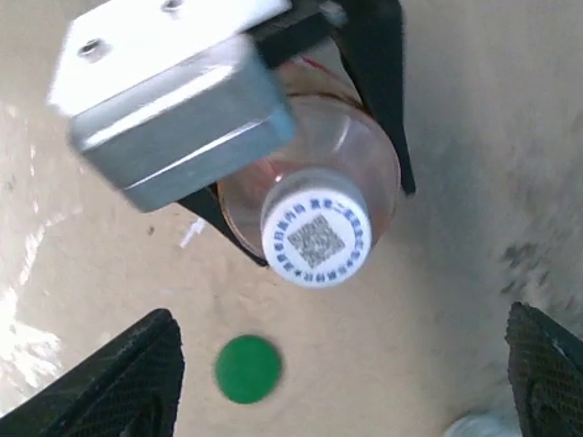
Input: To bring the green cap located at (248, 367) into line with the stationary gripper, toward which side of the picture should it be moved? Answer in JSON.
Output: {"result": "right"}
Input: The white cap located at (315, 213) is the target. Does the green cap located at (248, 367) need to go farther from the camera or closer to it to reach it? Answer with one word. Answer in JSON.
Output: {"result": "closer"}
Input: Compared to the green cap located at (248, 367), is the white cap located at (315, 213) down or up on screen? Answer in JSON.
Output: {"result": "up"}
